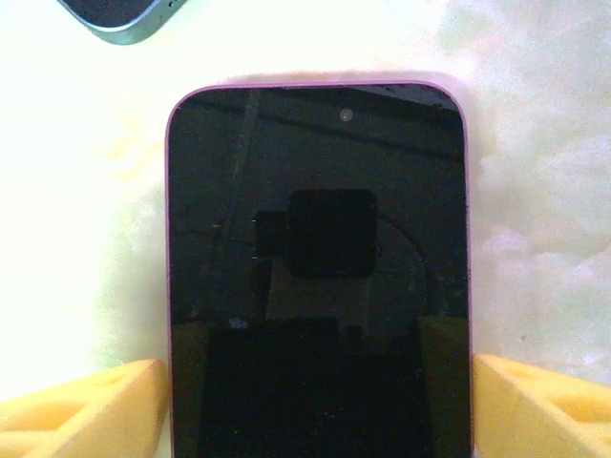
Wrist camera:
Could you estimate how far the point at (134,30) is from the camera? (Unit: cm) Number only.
9.3

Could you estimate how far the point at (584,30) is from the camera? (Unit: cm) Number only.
9.9

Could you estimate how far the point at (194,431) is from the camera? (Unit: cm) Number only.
8.6

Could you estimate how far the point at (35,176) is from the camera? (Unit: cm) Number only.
9.7

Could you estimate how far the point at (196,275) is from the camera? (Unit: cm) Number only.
8.7

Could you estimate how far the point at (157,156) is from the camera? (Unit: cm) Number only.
9.8

